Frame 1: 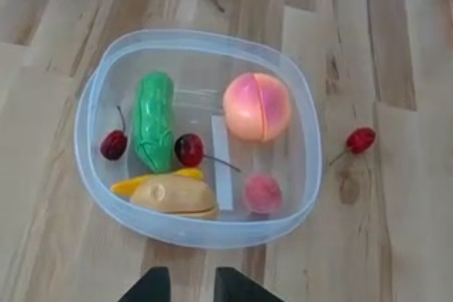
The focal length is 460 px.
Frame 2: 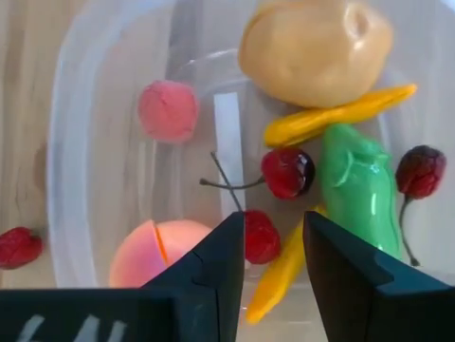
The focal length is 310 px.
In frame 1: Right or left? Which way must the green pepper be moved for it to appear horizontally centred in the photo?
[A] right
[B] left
A
